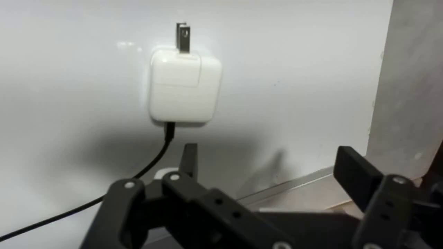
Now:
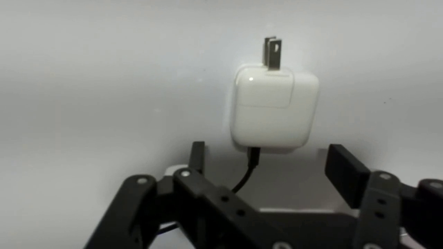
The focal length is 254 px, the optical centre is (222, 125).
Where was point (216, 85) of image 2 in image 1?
[132, 64]
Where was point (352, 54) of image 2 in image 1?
[249, 44]
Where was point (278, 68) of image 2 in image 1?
[188, 52]
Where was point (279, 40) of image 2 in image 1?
[188, 27]
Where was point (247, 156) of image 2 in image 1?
[164, 130]
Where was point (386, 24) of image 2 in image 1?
[274, 21]
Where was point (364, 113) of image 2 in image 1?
[260, 93]
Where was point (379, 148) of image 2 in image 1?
[271, 121]
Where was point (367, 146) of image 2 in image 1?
[262, 120]
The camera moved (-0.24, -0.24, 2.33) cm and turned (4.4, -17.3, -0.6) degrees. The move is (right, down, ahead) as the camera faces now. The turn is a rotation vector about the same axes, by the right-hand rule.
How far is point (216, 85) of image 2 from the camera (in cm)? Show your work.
Same point in image 1: (132, 64)
Lens distortion: small
Without the rotation = (132, 64) rotated by (-4.4, 17.3, 0.6) degrees = (213, 87)
Parallax in x = 213 - 216 = -3 px, too small to triangulate
Estimated depth ≈ 16.1 cm
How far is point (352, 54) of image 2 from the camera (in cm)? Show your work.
Same point in image 1: (249, 44)
Lens distortion: small
Without the rotation = (249, 44) rotated by (-4.4, 17.3, 0.6) degrees = (331, 60)
Parallax in x = 331 - 352 = -21 px
Pixels from centre = 331 - 222 = 109 px
Depth = (focal length · move right - pixels from centre · move ahead) / parallax = (254 · (-0.24) - 109 · 2.33) / (-21) = (-60.96 - 253.97) / (-21) = -314.93 / (-21) = 15.0 cm
